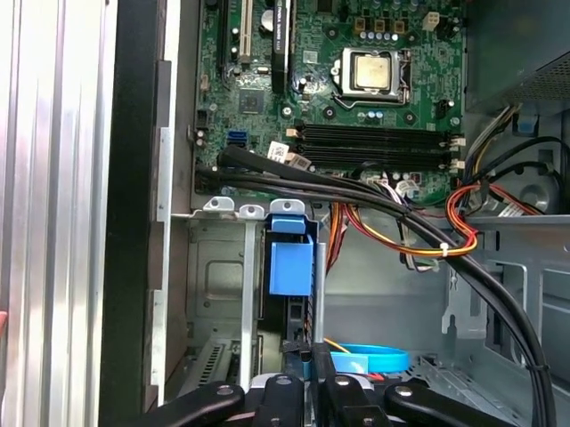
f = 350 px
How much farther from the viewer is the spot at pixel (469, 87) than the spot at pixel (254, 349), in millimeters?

154 mm

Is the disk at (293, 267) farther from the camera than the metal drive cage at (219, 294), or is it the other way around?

the metal drive cage

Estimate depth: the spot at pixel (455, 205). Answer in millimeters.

308 mm

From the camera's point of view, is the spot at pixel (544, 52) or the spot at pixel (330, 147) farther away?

the spot at pixel (330, 147)

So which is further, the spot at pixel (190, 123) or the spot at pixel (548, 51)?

the spot at pixel (190, 123)

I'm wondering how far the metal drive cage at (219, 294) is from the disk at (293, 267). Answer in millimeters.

170 mm

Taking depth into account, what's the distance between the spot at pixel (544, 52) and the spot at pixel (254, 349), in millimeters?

274 mm

